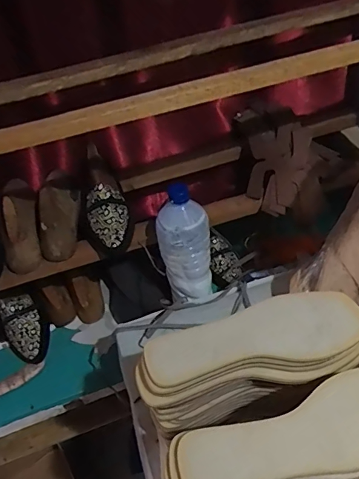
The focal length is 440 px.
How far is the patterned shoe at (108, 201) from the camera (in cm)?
77.8
